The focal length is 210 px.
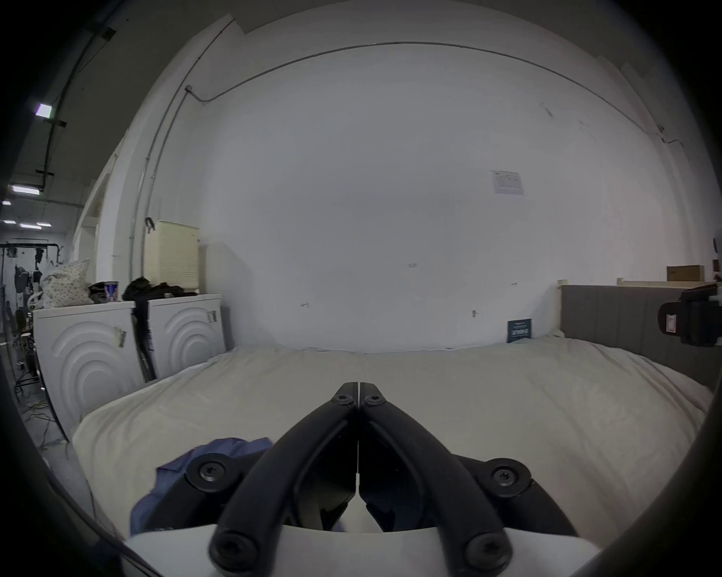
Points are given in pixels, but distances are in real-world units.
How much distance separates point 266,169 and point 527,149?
187.4 cm

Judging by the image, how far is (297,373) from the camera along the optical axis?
2.690 feet

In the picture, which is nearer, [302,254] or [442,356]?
[442,356]

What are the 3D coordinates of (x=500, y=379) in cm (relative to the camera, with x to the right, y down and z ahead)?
(49.1, 32.0, 61.2)

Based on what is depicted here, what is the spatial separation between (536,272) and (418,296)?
77.6 centimetres

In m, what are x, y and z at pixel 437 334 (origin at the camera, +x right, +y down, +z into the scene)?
(0.427, 0.253, 1.134)

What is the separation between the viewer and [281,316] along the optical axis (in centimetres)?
129.1

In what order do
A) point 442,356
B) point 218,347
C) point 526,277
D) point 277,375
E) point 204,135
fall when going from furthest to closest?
point 204,135 → point 218,347 → point 526,277 → point 442,356 → point 277,375

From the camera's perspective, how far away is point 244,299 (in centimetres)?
134.3

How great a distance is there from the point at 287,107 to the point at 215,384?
1942 mm

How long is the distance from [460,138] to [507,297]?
104.6 centimetres

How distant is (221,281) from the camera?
54.18 inches

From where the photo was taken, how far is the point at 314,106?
1212 mm

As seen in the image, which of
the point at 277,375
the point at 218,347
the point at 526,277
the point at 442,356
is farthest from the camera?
the point at 218,347

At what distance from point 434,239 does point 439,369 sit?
2.280 ft

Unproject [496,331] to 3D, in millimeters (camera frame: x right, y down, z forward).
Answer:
(787, 242, 1075)

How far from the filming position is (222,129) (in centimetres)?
135.7

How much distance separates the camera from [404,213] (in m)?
1.15

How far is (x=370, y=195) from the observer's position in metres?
1.18

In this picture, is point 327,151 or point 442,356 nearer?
point 442,356

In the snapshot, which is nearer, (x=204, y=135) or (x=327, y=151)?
(x=327, y=151)

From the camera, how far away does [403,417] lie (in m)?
0.07

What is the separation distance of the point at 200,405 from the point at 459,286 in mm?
1285
